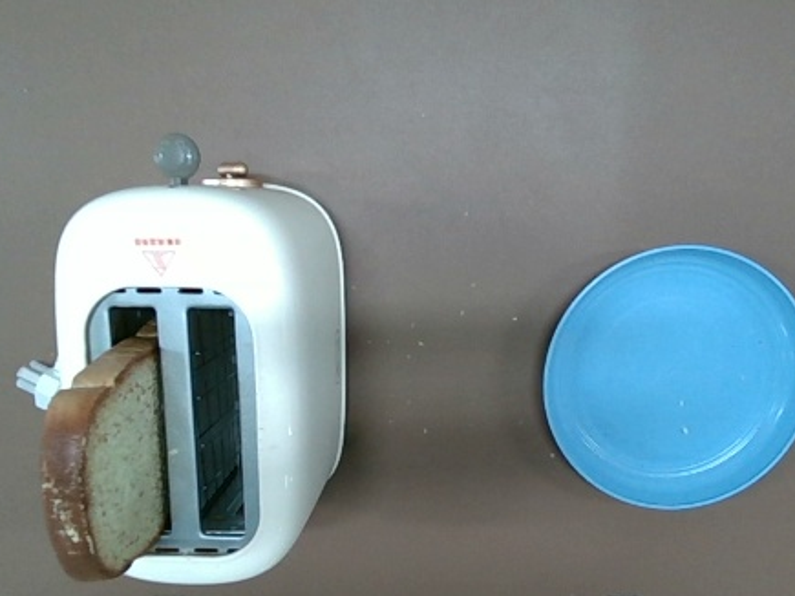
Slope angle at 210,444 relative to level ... 89 degrees
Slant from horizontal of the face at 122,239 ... 5 degrees
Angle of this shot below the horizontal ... 81 degrees
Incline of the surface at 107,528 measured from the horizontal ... 90 degrees
